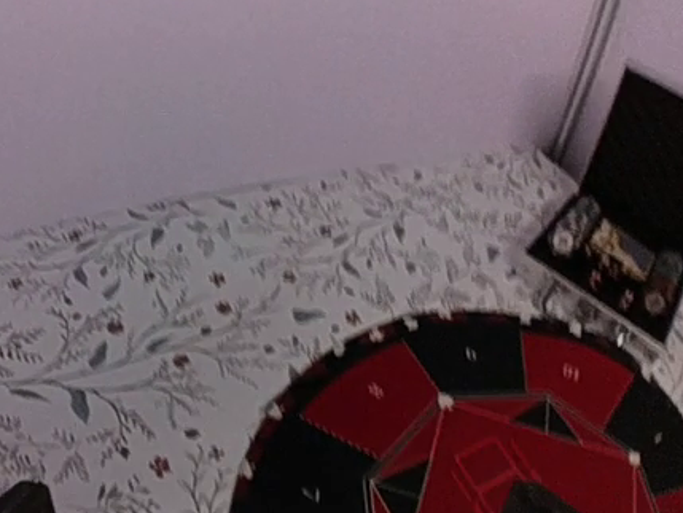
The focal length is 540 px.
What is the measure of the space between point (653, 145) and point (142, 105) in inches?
24.68

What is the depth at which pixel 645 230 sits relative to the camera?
0.686 metres

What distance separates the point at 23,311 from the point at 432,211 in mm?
491

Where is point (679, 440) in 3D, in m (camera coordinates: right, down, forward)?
(0.351, 0.187, 0.468)

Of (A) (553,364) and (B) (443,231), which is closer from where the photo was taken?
(A) (553,364)

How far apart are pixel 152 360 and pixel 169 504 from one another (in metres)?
0.136

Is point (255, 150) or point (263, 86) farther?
point (255, 150)

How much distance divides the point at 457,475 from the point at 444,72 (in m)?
0.507

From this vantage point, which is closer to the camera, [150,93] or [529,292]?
[150,93]

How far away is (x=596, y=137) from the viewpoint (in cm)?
84.5

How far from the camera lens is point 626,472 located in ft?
1.428

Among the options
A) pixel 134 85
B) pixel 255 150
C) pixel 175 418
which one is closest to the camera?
pixel 175 418

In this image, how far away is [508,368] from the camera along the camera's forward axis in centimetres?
51.0

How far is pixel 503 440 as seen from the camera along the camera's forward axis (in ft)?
1.472

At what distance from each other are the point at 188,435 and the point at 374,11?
0.488 metres

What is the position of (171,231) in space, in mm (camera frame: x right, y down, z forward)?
(-188, -27, 581)

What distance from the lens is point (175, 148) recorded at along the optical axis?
1.902ft

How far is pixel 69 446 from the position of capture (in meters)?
0.375

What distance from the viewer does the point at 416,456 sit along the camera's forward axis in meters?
0.425

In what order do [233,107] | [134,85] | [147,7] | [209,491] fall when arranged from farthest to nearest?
[233,107] → [134,85] → [147,7] → [209,491]

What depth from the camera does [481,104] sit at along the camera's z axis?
767mm

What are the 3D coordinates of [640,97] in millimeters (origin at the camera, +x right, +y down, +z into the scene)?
(386, -196, 605)

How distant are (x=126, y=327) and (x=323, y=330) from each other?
18.6cm
